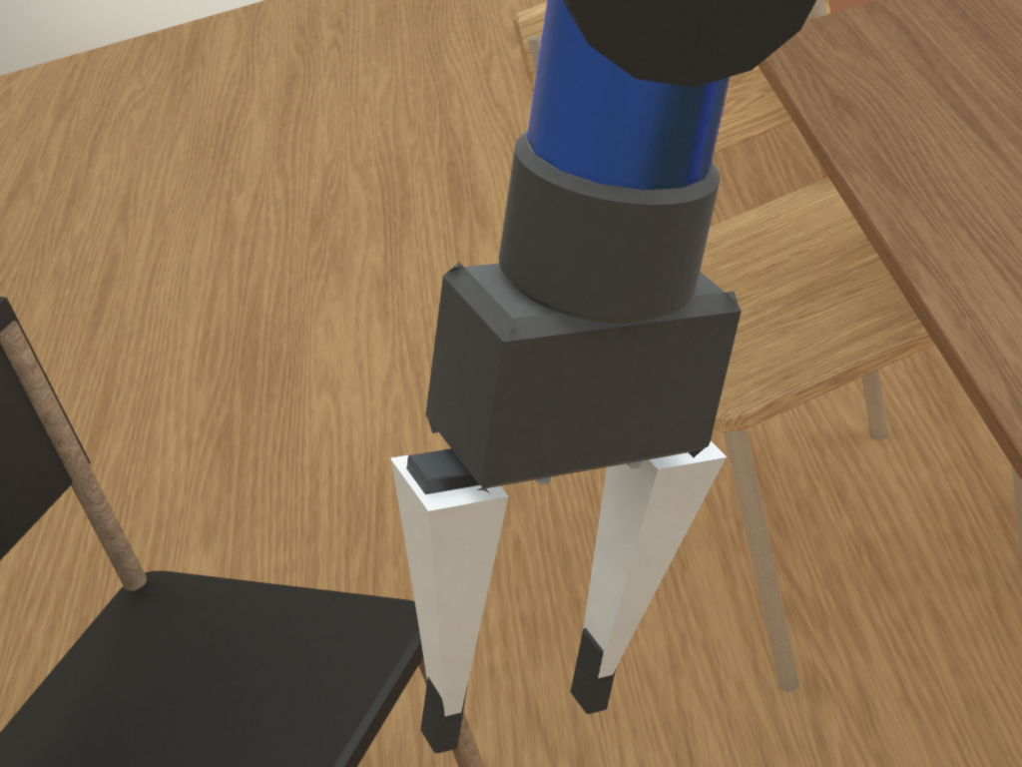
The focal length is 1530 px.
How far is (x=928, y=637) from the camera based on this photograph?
2.025m

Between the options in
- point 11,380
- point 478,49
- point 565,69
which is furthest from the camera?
point 478,49

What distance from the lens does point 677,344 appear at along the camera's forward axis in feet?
1.549

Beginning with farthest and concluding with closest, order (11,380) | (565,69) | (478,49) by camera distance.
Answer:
(478,49)
(11,380)
(565,69)

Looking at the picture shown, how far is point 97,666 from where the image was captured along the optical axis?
5.488 feet

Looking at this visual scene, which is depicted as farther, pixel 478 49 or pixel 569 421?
pixel 478 49

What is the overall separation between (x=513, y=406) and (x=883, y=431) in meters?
2.013

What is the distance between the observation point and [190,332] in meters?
3.271

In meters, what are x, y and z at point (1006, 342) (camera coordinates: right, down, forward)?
(0.393, -0.033, 1.209)

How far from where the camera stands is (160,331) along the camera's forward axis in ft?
10.859

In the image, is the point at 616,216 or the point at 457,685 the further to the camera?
the point at 457,685

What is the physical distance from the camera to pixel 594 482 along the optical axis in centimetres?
248.2

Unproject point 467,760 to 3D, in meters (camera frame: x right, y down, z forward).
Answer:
(-0.049, 0.422, 1.707)

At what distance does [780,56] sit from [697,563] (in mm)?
813

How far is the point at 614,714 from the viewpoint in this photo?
2.054m

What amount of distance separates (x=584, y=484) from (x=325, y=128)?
1.856m

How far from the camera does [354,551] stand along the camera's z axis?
8.176 feet

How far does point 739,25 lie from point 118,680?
1402 millimetres

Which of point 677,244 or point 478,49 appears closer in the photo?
point 677,244

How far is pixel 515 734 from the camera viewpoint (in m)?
2.069

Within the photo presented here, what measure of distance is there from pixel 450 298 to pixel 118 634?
1.348m

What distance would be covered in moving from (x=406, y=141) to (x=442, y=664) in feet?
11.105

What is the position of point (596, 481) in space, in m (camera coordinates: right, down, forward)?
(0.139, 0.160, 2.483)
